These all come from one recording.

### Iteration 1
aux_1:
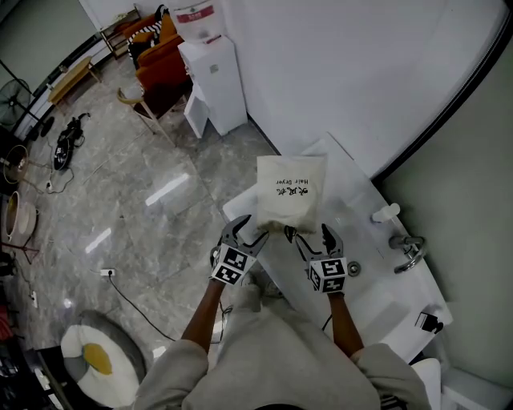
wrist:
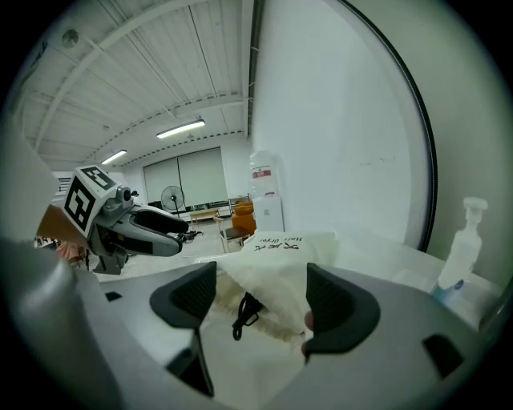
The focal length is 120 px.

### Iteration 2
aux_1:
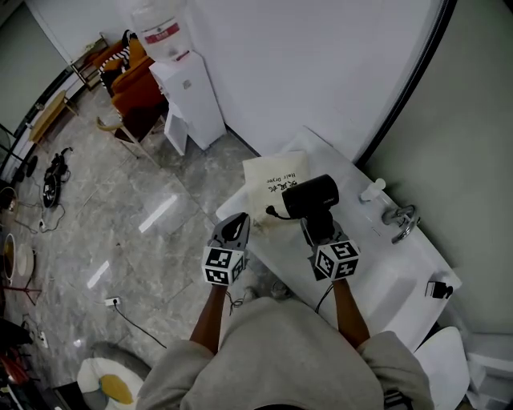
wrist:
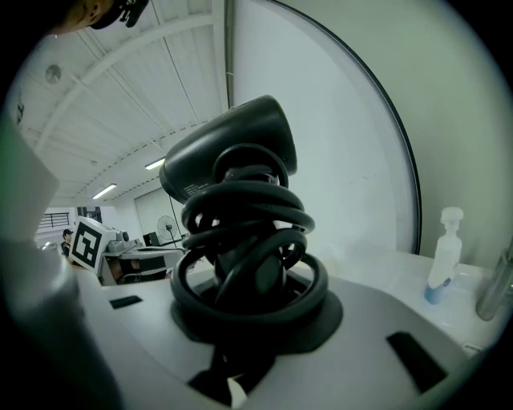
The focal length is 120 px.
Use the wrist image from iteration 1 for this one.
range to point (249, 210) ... 7 ft
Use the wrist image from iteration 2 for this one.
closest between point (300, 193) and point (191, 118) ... point (300, 193)
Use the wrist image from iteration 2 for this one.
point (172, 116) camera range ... 5 ft
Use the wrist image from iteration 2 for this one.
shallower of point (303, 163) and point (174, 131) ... point (303, 163)
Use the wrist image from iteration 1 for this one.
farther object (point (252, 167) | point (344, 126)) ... point (252, 167)
